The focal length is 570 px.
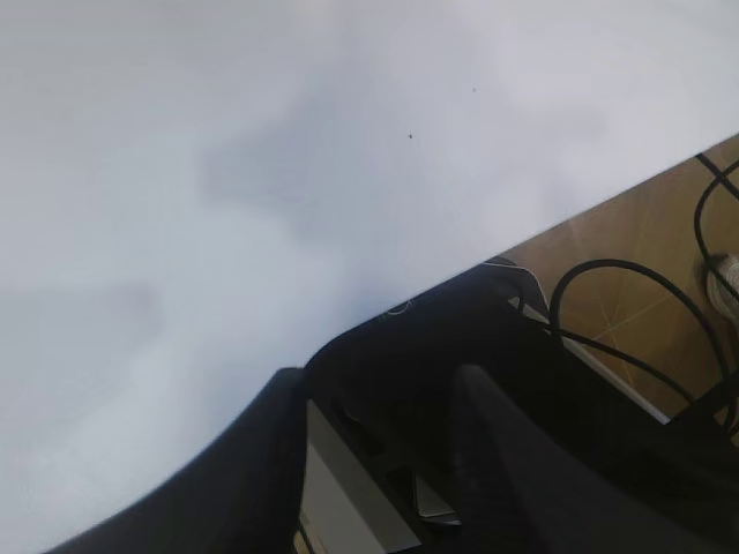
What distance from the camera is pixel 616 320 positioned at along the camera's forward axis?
118.3cm

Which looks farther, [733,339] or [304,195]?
[733,339]

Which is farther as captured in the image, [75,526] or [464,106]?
[464,106]

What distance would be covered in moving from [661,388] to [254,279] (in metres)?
1.25

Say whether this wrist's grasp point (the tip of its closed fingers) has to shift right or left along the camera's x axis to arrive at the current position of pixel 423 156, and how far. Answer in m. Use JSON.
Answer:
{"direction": "right", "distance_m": 0.023}

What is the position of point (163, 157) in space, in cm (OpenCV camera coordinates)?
(-8.7, -4.2, 24.1)

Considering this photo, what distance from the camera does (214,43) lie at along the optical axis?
0.809 ft

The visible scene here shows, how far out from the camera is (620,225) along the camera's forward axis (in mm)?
1167

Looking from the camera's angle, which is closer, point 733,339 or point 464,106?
point 464,106

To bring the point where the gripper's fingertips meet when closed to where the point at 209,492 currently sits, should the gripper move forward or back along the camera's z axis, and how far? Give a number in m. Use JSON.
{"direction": "back", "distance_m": 0.046}

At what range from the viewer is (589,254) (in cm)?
114.9

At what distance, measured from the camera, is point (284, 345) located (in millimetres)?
253

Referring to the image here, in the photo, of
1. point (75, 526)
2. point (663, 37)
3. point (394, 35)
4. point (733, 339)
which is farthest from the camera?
point (733, 339)

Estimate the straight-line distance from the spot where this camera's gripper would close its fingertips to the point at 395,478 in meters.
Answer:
0.53

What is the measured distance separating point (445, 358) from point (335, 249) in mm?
442

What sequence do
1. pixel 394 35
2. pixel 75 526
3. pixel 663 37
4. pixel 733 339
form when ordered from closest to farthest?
pixel 75 526 < pixel 394 35 < pixel 663 37 < pixel 733 339

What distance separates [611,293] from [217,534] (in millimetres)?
1224

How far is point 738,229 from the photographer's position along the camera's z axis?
126.6cm

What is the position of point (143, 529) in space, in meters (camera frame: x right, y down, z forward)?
(-0.026, 0.031, 0.066)

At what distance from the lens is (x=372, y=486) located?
2.001ft

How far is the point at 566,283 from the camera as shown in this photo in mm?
1131

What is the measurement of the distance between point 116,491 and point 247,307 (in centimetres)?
9.0

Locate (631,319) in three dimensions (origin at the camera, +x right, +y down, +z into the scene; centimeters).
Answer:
(54.4, 12.7, 119.3)

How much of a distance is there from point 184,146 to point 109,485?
14.4 centimetres

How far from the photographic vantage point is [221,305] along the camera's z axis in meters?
0.25

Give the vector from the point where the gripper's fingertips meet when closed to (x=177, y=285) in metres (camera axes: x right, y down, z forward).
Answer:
(-0.084, -0.020, 0.121)
